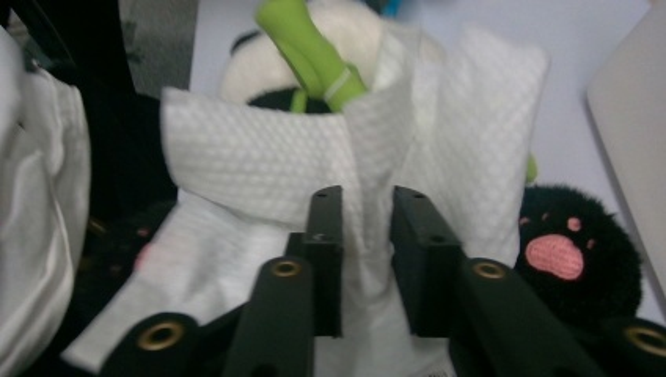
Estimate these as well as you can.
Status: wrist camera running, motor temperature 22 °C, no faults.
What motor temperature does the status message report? 22 °C
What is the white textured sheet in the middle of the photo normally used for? Wiping or drying things
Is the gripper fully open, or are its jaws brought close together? The gripper's jaws are nearly closed, with only a narrow gap between them.
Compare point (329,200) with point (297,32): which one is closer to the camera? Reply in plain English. Point (329,200) is closer.
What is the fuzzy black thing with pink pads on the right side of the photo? A plush toy's paw
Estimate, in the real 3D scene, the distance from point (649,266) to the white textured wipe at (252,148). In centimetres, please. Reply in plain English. Approximately 26.3 cm.
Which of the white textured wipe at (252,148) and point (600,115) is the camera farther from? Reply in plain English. The farther one is point (600,115).
